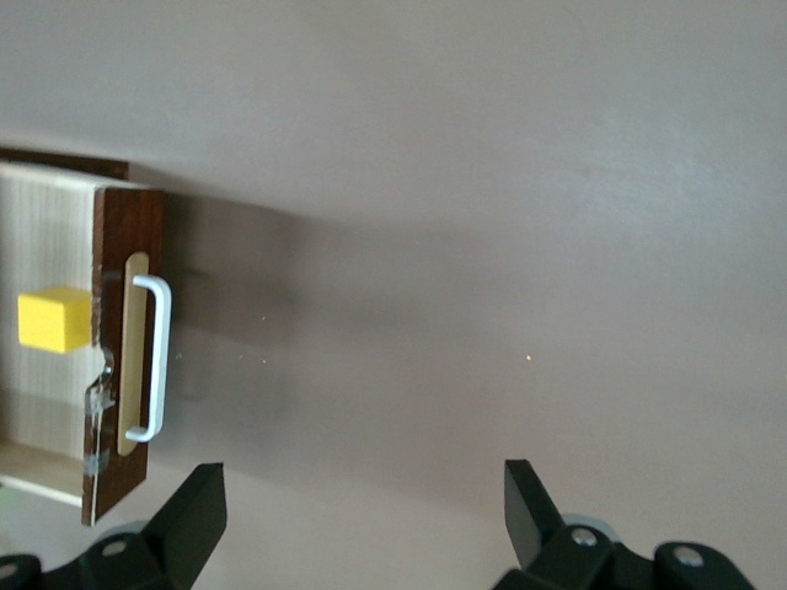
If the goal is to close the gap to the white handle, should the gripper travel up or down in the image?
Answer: up
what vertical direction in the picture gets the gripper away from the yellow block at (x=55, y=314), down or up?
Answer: down
